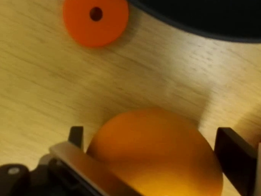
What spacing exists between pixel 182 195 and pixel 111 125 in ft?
0.167

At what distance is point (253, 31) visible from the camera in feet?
0.403

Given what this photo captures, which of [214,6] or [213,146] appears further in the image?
[213,146]

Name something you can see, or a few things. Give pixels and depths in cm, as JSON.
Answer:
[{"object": "orange", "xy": [159, 147], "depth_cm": 13.9}]

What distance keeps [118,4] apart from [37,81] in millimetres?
68

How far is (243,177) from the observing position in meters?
0.144

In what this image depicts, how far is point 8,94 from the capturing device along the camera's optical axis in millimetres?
172

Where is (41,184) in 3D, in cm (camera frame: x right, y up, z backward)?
(-3.4, -3.3, -10.3)

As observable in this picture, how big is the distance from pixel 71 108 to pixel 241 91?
108 mm

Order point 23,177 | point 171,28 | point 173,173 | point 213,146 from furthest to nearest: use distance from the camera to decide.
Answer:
point 213,146 → point 171,28 → point 173,173 → point 23,177

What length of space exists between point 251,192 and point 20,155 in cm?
13.9

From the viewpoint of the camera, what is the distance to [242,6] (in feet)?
0.492

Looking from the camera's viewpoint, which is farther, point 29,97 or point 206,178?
point 29,97

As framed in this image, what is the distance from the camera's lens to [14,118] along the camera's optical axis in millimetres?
176

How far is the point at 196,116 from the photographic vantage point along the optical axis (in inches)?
7.35

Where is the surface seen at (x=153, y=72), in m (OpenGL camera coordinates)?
(0.014, 0.016, -0.175)

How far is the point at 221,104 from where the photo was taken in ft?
0.612

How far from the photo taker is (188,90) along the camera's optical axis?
181 millimetres
